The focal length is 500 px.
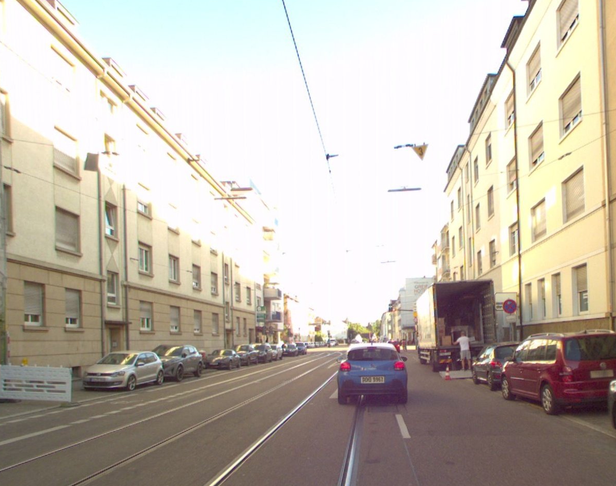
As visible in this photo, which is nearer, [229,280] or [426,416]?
[426,416]

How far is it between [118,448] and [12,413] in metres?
6.93

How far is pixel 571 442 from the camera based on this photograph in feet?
21.1

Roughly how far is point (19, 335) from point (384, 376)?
14319 mm

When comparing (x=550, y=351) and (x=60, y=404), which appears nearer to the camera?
(x=550, y=351)

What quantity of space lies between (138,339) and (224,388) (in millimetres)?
12154

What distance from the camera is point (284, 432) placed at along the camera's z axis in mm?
8194

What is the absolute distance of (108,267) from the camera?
25.8m

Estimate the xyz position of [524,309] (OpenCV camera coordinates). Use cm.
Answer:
(1048, 311, 2311)

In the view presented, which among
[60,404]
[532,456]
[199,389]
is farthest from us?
[199,389]

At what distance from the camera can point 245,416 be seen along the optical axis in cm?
1013

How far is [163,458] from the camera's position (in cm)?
654

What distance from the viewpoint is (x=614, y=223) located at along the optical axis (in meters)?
14.6

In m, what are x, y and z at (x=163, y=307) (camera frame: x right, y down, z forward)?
(-8.60, 3.97, 31.43)

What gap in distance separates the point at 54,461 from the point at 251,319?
4656 cm

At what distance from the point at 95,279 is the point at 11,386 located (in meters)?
9.78

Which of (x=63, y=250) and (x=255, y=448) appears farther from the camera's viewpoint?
(x=63, y=250)

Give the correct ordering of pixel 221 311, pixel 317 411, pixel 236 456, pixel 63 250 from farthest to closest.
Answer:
pixel 221 311, pixel 63 250, pixel 317 411, pixel 236 456

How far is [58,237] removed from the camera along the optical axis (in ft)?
73.8

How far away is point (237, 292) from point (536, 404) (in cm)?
4042

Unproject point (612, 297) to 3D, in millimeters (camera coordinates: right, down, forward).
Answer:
(9180, 1566, 14149)

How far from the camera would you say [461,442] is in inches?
264

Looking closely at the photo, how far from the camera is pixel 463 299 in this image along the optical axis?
24.3 m
